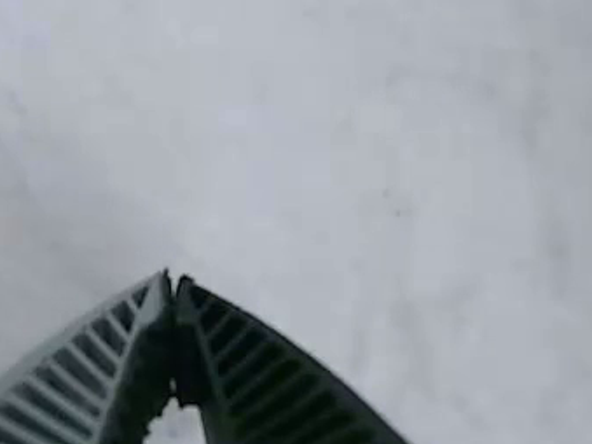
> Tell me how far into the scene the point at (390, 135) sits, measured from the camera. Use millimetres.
~125 millimetres
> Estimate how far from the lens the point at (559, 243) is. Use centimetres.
~12.9 centimetres
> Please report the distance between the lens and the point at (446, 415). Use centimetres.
~13.4 centimetres
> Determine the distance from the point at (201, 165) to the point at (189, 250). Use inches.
~0.6 inches
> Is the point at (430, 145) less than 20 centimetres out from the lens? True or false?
True
